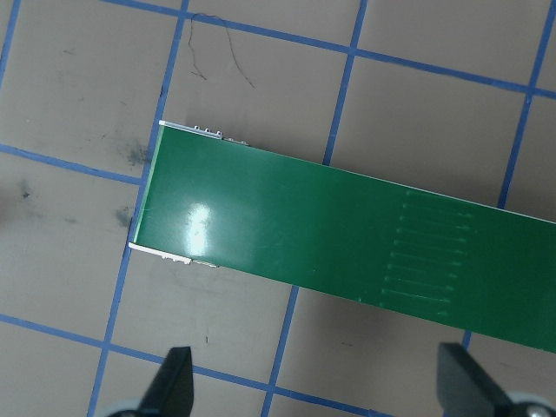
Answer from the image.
Checking the spot at pixel (46, 337) against the spot at pixel (183, 204), the one with less depth is the spot at pixel (183, 204).
The estimated depth of the spot at pixel (320, 363) from the camera is 556 mm.
Of the spot at pixel (412, 254) and the spot at pixel (336, 134), the one nearer the lens is the spot at pixel (412, 254).
A straight line from the spot at pixel (336, 134) to the spot at pixel (340, 277) would be 198 mm long.
Measured from the camera, the spot at pixel (268, 209) is 485 mm away.
The spot at pixel (340, 277) lies at roughly 479 mm from the camera.
Going straight from the spot at pixel (46, 337) to the spot at pixel (183, 204) covers 301 mm.
